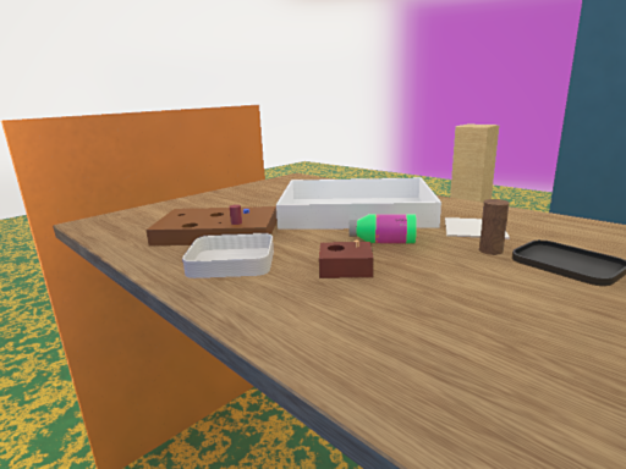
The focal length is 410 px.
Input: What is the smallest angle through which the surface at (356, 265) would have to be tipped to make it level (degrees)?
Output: ~90 deg
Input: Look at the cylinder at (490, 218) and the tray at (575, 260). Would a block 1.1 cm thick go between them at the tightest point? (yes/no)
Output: Yes
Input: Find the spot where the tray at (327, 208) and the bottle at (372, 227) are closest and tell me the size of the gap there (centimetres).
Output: ~5.1 cm
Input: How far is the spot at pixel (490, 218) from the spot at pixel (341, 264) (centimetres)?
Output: ~24.5 cm
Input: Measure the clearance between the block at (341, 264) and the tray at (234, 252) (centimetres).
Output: ~7.5 cm
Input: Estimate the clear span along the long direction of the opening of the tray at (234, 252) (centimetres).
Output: ~12.4 cm
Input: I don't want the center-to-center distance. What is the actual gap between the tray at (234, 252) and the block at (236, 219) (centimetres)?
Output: ~2.2 cm
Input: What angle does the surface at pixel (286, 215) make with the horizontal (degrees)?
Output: ~90 deg
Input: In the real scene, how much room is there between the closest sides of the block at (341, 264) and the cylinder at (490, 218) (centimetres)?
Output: ~17.9 cm
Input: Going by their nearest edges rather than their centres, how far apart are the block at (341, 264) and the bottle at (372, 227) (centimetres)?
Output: ~5.4 cm
